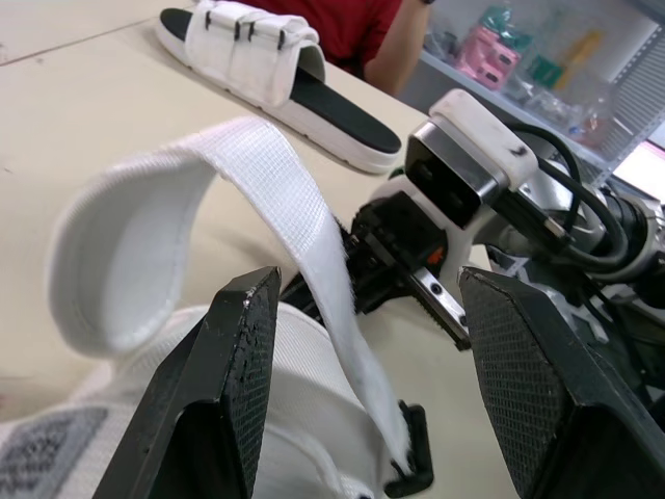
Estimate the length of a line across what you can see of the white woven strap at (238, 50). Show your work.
Real size ≈ 13.3 cm
Edge pixels: (186, 39), (323, 70)
Size in pixels = √((323 − 186)² + (70 − 39)²) = 140 px
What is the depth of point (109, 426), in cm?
9.3
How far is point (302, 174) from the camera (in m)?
0.096
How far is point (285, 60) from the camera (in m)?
0.352
